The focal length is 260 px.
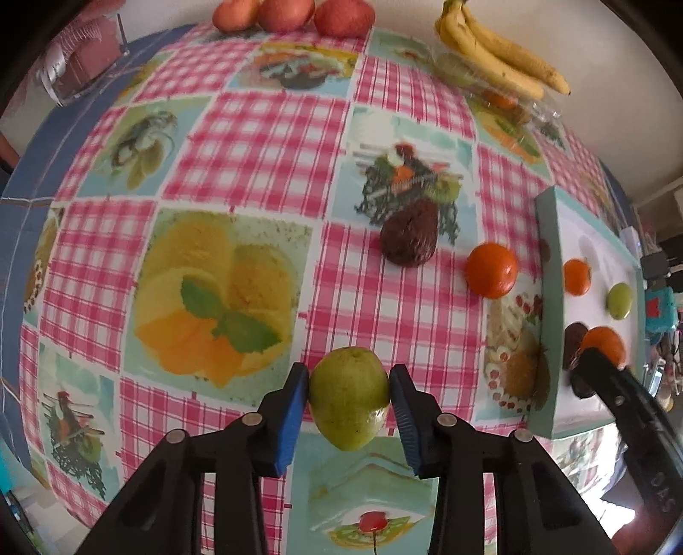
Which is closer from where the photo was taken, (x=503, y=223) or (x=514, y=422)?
(x=514, y=422)

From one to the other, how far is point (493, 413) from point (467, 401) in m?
0.031

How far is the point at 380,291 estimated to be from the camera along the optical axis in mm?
159

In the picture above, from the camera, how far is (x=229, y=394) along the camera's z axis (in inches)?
5.24

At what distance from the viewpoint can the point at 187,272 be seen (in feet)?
0.456

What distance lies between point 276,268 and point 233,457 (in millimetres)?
111

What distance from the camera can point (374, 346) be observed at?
6.02 inches

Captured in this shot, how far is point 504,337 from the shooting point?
17.1 centimetres

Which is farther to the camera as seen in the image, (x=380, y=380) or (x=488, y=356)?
(x=488, y=356)

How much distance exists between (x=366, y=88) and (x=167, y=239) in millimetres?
212

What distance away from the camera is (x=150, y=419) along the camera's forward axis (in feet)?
0.391

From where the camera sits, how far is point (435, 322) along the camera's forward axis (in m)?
0.162

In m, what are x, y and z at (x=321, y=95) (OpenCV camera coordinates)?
(-0.021, -0.176, 0.175)

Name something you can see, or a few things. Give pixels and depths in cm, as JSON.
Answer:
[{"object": "green fruit", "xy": [349, 399], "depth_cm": 10.4}]

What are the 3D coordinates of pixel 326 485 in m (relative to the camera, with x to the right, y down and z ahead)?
(-0.012, 0.113, 0.131)

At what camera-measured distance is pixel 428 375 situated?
6.13 inches

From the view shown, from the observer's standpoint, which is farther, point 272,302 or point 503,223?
point 503,223

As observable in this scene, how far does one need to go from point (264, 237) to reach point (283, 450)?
0.397ft
